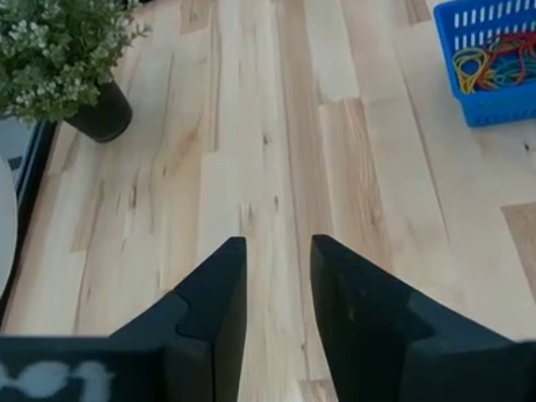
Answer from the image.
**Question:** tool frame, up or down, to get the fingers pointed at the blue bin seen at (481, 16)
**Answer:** up

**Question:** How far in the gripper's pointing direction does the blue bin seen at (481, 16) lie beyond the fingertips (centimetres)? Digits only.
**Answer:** 32.7

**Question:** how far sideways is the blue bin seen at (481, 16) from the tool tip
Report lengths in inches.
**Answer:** right: 8.1

